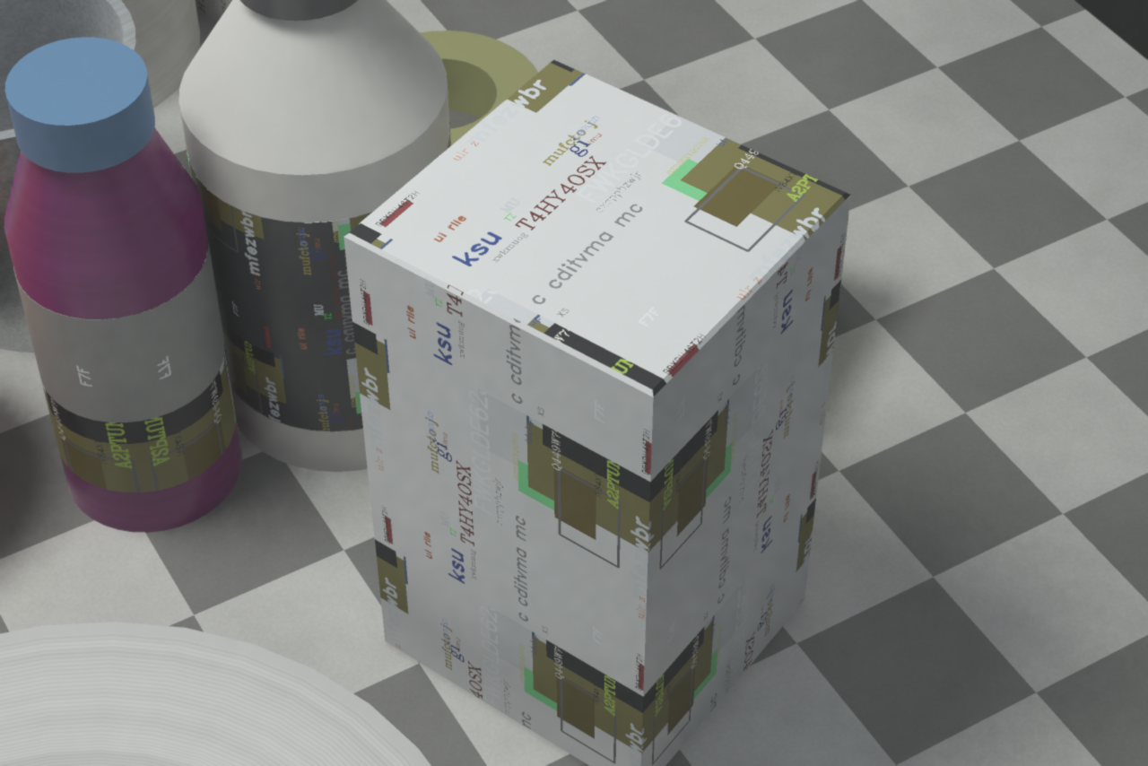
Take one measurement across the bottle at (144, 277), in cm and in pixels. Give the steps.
Physical span ~ 4.3 cm
Edge pixels: (23, 306), (211, 262)
Span in pixels = sqrt((211 - 23)**2 + (306 - 262)**2) = 193 px
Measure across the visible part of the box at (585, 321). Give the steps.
Physical span ~ 14.8 cm
Edge pixels: (538, 734), (612, 86)
Span in pixels = sqrt((612 - 538)**2 + (734 - 86)**2) = 652 px
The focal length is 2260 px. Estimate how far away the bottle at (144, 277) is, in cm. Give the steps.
Distance = focal length * physical span / span in pixels = 2260 * 4.3 / 193 = 50.4 cm
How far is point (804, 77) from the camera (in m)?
0.679
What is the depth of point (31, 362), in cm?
59.7
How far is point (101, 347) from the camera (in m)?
0.510
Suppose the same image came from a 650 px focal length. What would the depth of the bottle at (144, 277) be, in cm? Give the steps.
Distance = focal length * physical span / span in pixels = 650 * 4.3 / 193 = 14.5 cm
